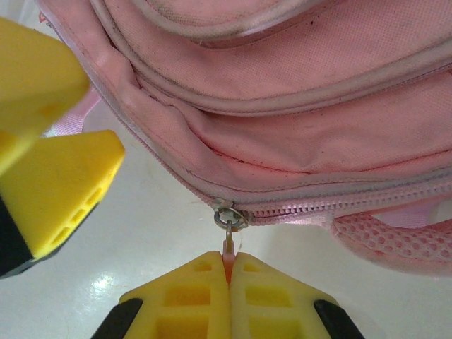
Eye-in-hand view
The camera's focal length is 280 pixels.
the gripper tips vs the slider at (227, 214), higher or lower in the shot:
lower
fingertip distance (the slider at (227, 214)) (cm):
3.3
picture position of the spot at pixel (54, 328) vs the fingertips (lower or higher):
lower
